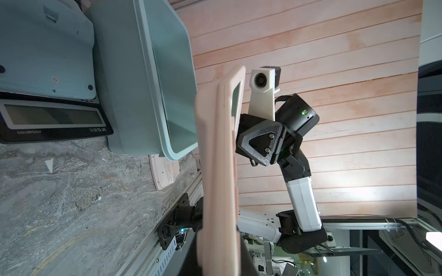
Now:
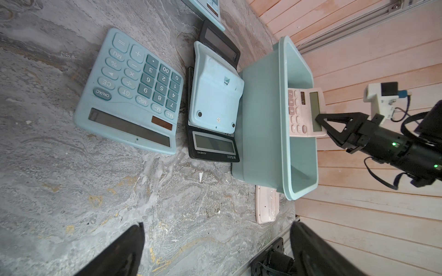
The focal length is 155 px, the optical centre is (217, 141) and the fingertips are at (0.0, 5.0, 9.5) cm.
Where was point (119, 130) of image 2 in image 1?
out of view
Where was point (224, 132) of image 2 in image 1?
[77, 97]
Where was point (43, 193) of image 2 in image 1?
out of view
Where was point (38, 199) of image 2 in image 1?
out of view
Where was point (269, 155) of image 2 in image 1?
[145, 119]
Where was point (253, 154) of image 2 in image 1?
[128, 121]
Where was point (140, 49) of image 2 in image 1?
out of view
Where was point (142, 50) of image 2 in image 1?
out of view
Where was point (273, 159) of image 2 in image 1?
[149, 123]
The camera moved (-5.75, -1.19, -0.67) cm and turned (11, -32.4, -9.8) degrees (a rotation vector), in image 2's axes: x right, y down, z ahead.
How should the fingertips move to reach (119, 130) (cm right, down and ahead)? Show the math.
Same point in image 1: out of view, so can't triangulate
Depth ≈ 17.6 cm
Right of the camera ≈ -11.1 cm
Down from the camera ≈ -1.1 cm
Offset = (right, down, depth) − fingertips = (-11.1, -1.1, 17.6) − (0.0, 5.0, 9.5) = (-11.1, -6.1, 8.1) cm
Would the fingertips close on that exact spot? no
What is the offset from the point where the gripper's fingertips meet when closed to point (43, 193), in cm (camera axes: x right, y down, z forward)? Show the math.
Same point in image 1: out of view, so can't triangulate
Depth ≈ 15.9 cm
Right of the camera ≈ -17.9 cm
Down from the camera ≈ 5.0 cm
Offset = (right, down, depth) − fingertips = (-17.9, 5.0, 15.9) − (0.0, 5.0, 9.5) = (-17.9, 0.0, 6.4) cm
Would the fingertips close on that exact spot? no
